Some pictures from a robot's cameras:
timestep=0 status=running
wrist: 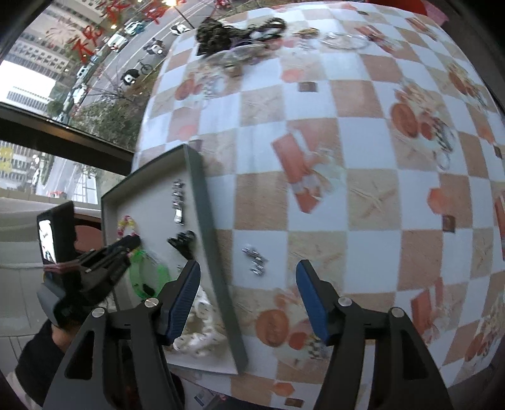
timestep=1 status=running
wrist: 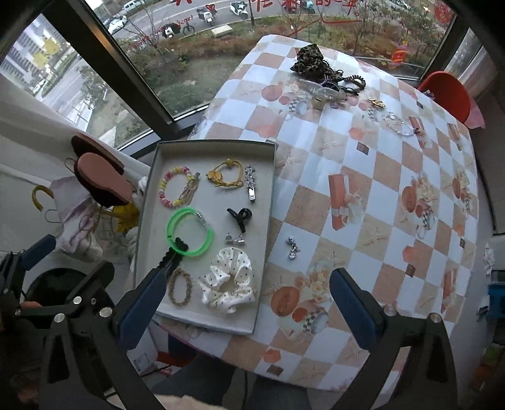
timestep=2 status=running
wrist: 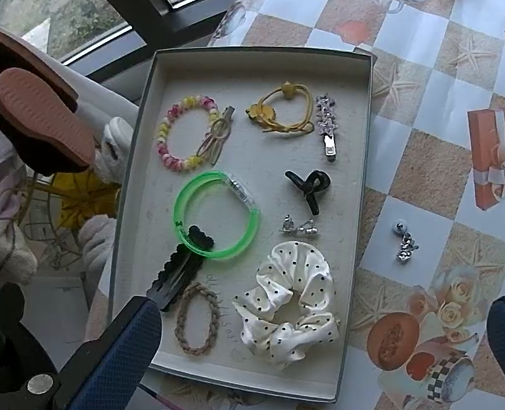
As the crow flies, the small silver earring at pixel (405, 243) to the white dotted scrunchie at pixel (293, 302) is 10.7 cm.
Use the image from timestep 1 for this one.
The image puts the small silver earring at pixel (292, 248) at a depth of 29.3 cm.
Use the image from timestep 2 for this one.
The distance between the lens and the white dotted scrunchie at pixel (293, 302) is 30.8 cm.
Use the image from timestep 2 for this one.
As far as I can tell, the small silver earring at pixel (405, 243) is 30.9 cm from the camera.
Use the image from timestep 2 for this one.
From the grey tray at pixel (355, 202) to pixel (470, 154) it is 11.4 cm.
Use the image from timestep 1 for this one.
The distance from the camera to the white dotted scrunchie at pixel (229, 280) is 27.4 cm.
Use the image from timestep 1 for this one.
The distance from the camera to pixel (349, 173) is 30.1 cm.
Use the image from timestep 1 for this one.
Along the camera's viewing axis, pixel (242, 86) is 35.5 cm out.
